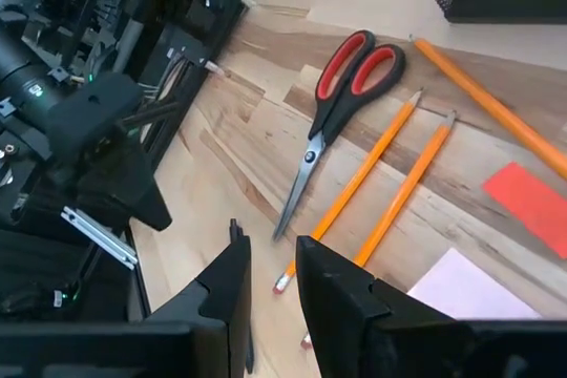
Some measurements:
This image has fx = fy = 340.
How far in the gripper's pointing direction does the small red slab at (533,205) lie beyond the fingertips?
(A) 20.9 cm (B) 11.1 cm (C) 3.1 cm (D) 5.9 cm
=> D
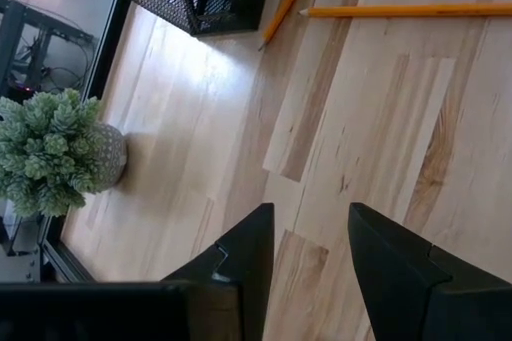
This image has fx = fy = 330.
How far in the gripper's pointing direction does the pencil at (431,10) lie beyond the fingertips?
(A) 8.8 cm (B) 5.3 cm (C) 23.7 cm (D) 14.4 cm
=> D
